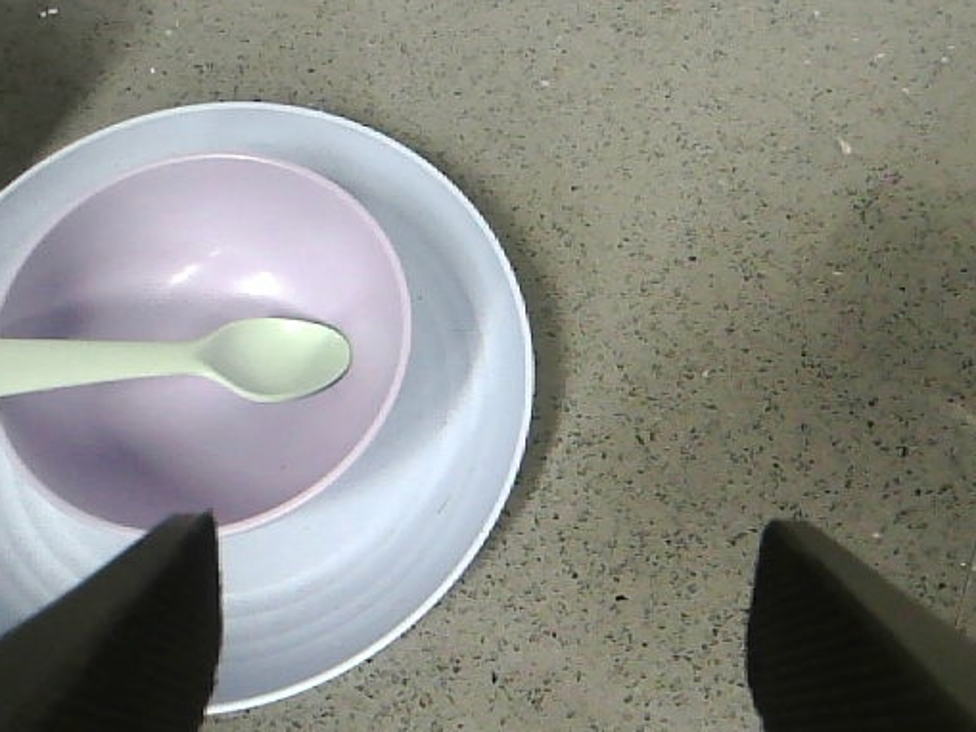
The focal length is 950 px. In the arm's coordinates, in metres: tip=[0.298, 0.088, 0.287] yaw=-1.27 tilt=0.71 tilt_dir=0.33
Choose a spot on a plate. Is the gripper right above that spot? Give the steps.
Plate: at (330, 579)
Spot straight below the gripper: (496, 645)
Gap right in the picture ≈ -0.055 m
Gap up in the picture ≈ 0.020 m
Picture right, in the arm's axes = (cos(yaw), sin(yaw)) = (cos(-1.27), sin(-1.27)) = (0.296, -0.955)
Picture up, in the arm's axes = (-sin(yaw), cos(yaw)) = (0.955, 0.296)
Move = gap right × picture right + gap up × picture up = -0.055 × (0.296, -0.955) + 0.020 × (0.955, 0.296) = (0.003, 0.058) m
Goal = tip + move = (0.298, 0.088) + (0.003, 0.058) = (0.301, 0.146) m
Distance to move = √(0.003² + 0.058²) = 0.058 m
Lined up (within 0.02 m)? 0.058 ≥ 0.02, so no
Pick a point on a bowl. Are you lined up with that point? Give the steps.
Bowl: at (198, 244)
Spot straight below the gripper: (496, 645)
Gap right in the picture ≈ -0.110 m
Gap up in the picture ≈ 0.138 m
Picture right, in the arm's axes = (cos(yaw), sin(yaw)) = (cos(-1.27), sin(-1.27)) = (0.296, -0.955)
Picture up, in the arm's axes = (-sin(yaw), cos(yaw)) = (0.955, 0.296)
Move = gap right × picture right + gap up × picture up = -0.110 × (0.296, -0.955) + 0.138 × (0.955, 0.296) = (0.099, 0.146) m
Goal = tip + move = (0.298, 0.088) + (0.099, 0.146) = (0.397, 0.234) m
Distance to move = √(0.099² + 0.146²) = 0.176 m
Lined up (within 0.02 m)? 0.176 ≥ 0.02, so no
